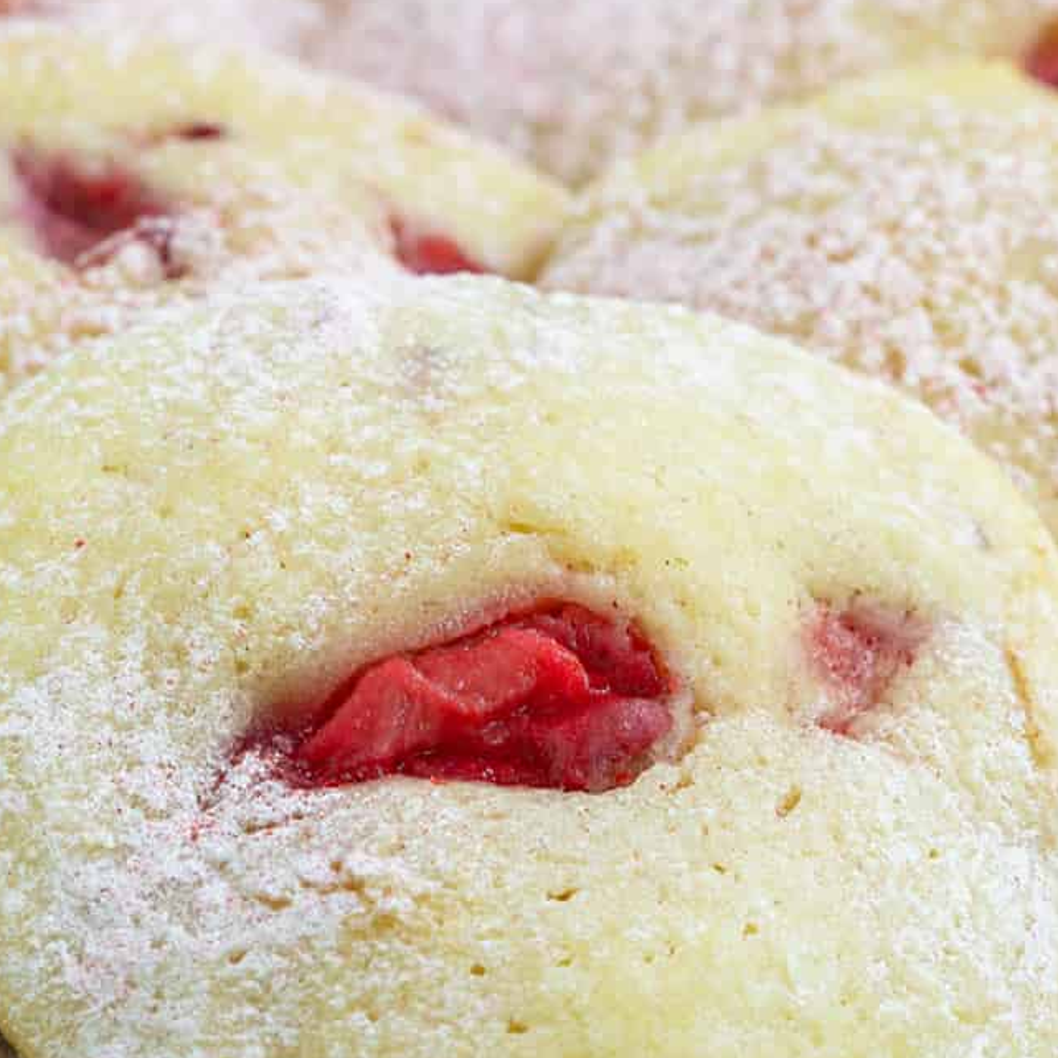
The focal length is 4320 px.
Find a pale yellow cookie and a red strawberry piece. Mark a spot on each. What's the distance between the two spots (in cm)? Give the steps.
Pale yellow cookie: pixel (552, 806), depth ~ 23.8 cm
Red strawberry piece: pixel (495, 710), depth ~ 24.0 cm
Difference across the image ~ 0.6 cm
Depth difference = 24.0 - 23.8 = 0.2 cm
Distance = sqrt(difference across the image**2 + depth difference**2) = sqrt(0.6**2 + 0.2**2) = 0.6 cm
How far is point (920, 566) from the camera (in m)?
0.249
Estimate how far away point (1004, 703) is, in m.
0.249
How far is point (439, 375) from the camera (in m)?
0.250
